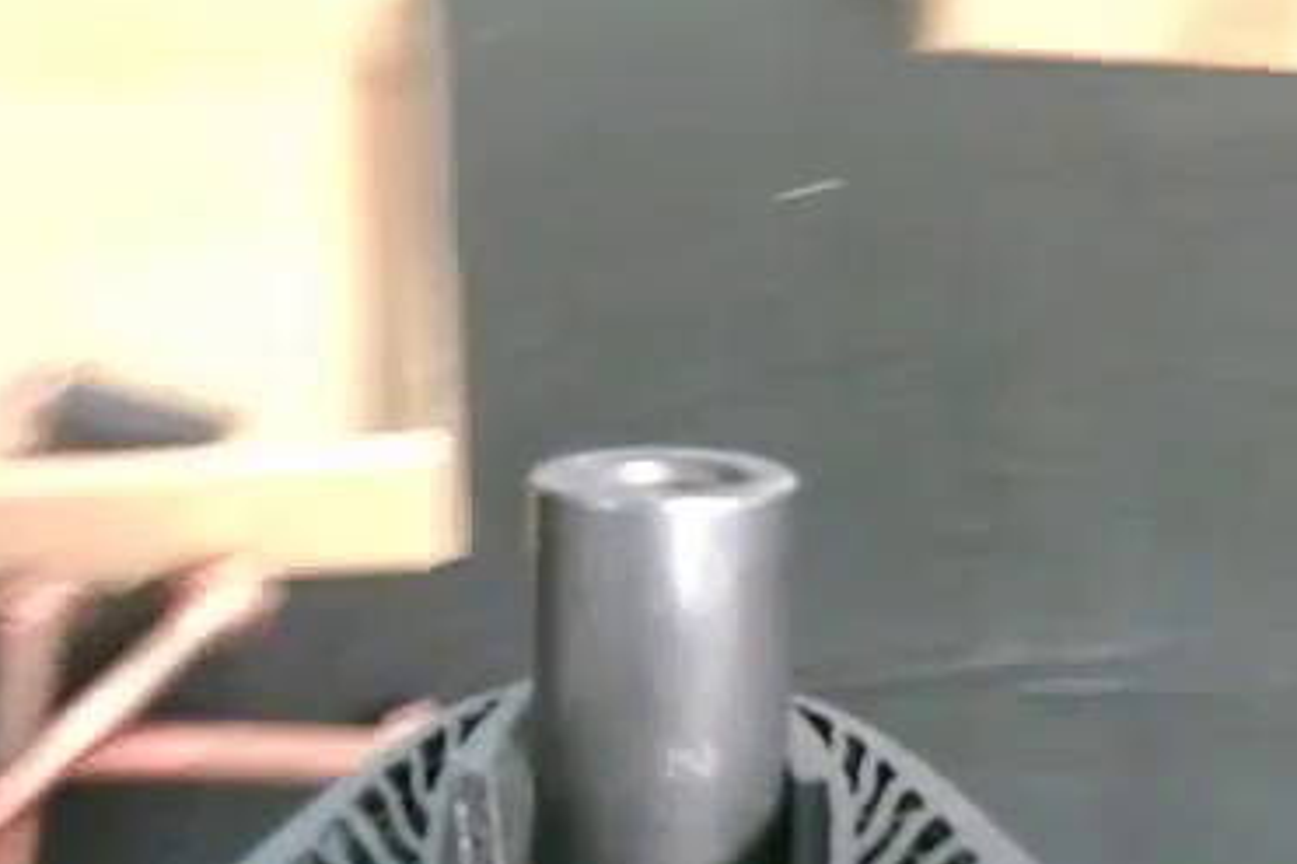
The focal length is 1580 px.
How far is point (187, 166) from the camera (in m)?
0.392
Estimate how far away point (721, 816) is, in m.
0.121
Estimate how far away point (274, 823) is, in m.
0.304
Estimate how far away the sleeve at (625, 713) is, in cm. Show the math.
True span ≈ 1.9 cm
Endpoints: (536, 713), (784, 713)
Span in the image = 784 - 536 = 248 px
Depth = focal length · true span / span in the image = 1580 · 1.9 / 248 = 12.1 cm
